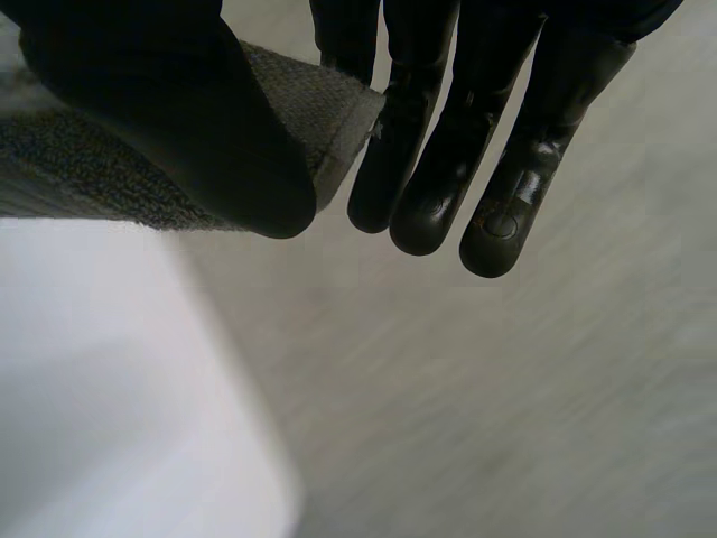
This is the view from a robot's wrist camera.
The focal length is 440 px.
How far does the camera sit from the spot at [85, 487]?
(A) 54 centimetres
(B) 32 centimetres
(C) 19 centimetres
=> (B) 32 centimetres
